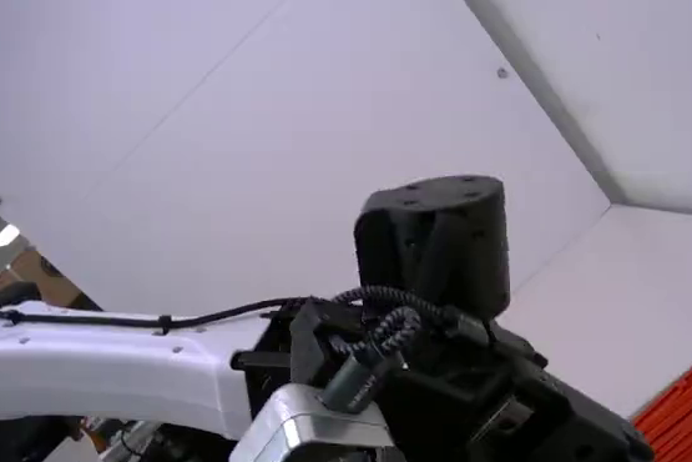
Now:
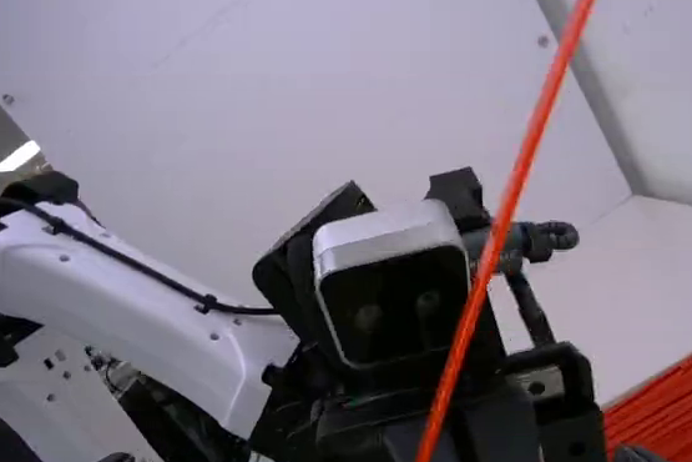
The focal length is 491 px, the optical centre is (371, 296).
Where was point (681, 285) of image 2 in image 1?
[669, 297]
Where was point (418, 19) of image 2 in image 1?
[378, 69]
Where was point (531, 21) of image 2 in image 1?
[487, 55]
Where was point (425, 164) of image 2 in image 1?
hidden
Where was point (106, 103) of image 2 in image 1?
[90, 190]
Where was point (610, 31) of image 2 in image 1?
[564, 57]
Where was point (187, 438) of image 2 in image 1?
out of view
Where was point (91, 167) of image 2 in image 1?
[83, 254]
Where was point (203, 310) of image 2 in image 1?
moved
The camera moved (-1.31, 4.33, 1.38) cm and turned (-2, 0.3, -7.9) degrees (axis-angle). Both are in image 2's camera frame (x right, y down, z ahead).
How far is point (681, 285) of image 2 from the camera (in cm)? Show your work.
Match in image 1: (669, 297)
Lens distortion: small
Corrected for the turn = (669, 297) rotated by (2, -0.3, 7.9) degrees = (663, 321)
Parallax in y = 321 − 285 = 36 px
Pixels from centre = 321 − 296 = 25 px
Depth = (focal length × move down − pixels from centre × move ahead) / parallax = (491 × 4.33 − 25 × 1.38) / 36 = (2126.03 − 34.5) / 36 = 2091.53 / 36 = 58.1 cm
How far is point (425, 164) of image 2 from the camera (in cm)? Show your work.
Match in image 1: hidden, so can't triangulate
Estimated depth ≈ 80.3 cm
